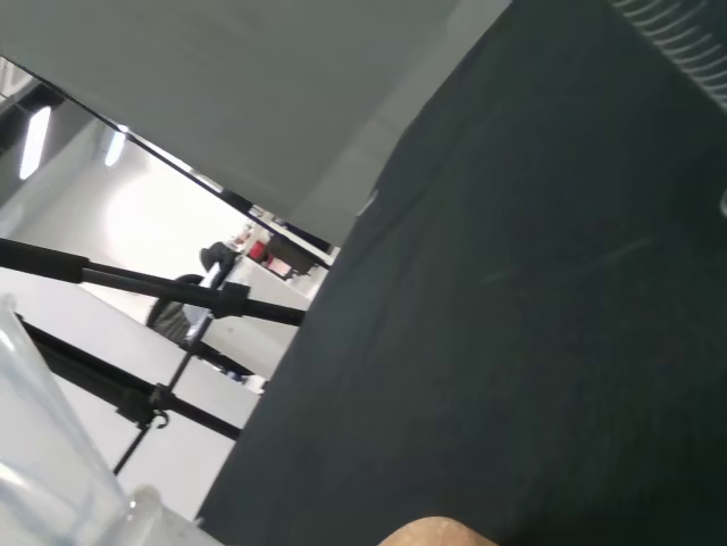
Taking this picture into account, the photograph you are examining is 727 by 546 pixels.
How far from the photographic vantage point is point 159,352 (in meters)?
2.75

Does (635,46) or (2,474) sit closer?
(2,474)

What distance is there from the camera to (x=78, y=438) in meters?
0.13

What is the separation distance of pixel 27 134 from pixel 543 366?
17.661 feet

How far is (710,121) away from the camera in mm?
227

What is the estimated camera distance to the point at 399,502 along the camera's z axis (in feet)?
0.85

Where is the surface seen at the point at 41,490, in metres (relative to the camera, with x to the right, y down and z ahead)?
(-0.055, 0.036, 0.118)

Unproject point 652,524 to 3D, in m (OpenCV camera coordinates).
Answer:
(0.060, 0.053, 0.147)

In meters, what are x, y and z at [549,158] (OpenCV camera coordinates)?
(0.090, -0.057, 0.343)

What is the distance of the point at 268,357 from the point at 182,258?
2.65 metres

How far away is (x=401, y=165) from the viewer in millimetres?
767

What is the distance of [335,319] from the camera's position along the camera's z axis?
577 mm

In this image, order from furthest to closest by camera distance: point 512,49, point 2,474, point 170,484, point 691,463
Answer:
point 170,484
point 512,49
point 691,463
point 2,474

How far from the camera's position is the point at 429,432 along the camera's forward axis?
274mm

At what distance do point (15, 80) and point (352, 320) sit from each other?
5.06 meters

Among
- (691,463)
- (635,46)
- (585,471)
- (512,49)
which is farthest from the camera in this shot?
(512,49)

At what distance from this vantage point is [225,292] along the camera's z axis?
0.76 metres

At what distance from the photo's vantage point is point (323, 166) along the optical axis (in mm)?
2157

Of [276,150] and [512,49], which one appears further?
[276,150]

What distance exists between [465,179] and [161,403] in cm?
54.8

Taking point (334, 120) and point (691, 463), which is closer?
point (691, 463)

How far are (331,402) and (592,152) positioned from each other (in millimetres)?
220

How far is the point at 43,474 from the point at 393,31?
172.0cm
